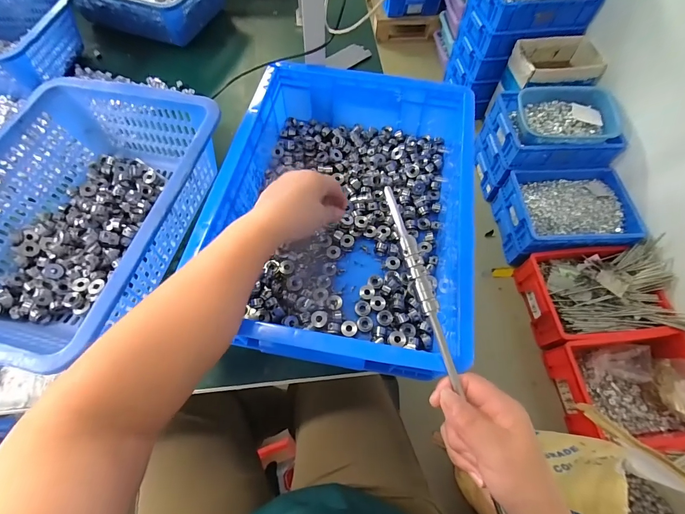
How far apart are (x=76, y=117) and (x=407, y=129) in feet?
1.649

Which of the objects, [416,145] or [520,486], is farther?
[416,145]

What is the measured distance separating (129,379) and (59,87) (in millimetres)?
452

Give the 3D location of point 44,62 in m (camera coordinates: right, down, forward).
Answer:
(-0.504, -0.328, 0.571)

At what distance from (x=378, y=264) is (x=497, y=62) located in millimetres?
1496

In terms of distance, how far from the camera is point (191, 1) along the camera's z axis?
642 millimetres

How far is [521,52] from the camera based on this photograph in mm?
1412

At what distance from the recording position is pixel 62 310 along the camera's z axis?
0.435 m

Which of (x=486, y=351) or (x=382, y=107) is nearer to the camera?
(x=382, y=107)

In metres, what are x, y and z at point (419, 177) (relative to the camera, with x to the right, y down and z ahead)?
(0.118, -0.122, 0.518)

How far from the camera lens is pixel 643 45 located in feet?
4.378

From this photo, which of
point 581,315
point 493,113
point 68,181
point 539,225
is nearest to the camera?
point 68,181

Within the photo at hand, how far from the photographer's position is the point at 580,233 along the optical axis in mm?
1295

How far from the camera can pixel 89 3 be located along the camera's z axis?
0.659 metres

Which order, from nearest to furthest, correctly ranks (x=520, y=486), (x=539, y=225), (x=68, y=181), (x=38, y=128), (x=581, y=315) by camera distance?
(x=520, y=486), (x=38, y=128), (x=68, y=181), (x=581, y=315), (x=539, y=225)

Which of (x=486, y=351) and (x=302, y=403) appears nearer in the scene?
(x=302, y=403)

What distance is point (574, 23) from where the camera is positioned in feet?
4.526

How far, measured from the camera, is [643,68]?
1346 millimetres

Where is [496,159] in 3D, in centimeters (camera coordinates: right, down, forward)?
(64.7, -40.9, 141.6)

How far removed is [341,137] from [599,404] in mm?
1251

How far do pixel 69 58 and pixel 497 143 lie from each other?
1400mm

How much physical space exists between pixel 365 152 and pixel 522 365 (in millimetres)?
1052

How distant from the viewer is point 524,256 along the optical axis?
1274 millimetres
